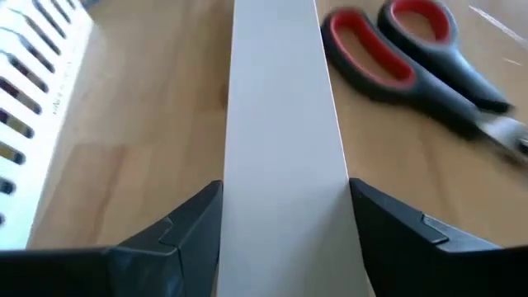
Is 34 cm more than the distance from the fingertips to the white slotted duct? Reply YES or NO. Answer: YES
